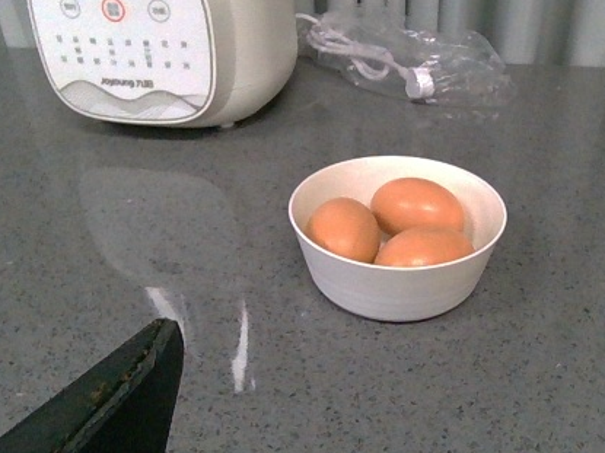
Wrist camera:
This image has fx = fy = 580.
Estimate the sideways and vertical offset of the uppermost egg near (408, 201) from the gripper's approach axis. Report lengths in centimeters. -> right: 2.0cm, down: 10.1cm
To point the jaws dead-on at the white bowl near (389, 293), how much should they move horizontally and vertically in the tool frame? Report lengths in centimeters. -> right: 0.6cm, down: 11.2cm
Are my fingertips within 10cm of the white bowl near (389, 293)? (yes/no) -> no
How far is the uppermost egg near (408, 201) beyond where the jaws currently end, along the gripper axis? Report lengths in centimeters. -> 22.4cm
